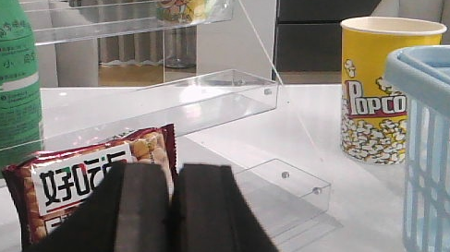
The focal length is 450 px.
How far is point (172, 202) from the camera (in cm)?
10.3
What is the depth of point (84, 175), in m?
0.34
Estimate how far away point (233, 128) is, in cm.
72.3
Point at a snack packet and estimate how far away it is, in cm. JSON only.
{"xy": [52, 183], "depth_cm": 32.8}
